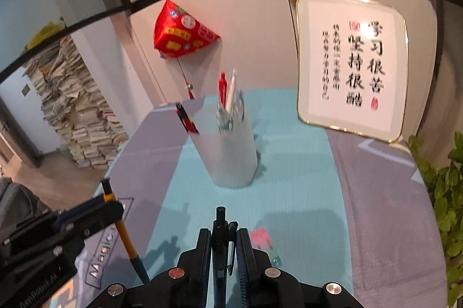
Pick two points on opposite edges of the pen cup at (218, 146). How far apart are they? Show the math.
Physical size ≈ 6.9 cm
Endpoints: (197, 150), (253, 140)
Size in the image = √((253 − 197)² + (150 − 140)²) = 57 px
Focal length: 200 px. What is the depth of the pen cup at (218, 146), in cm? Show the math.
Distance from the camera = focal length × physical size ÷ size in the image = 200 × 6.9 ÷ 57 = 24.2 cm
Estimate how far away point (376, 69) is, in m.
0.204
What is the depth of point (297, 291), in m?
0.064
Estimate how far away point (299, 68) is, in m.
0.279
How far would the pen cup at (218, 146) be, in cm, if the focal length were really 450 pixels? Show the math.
Distance from the camera = focal length × physical size ÷ size in the image = 450 × 6.9 ÷ 57 = 54.5 cm
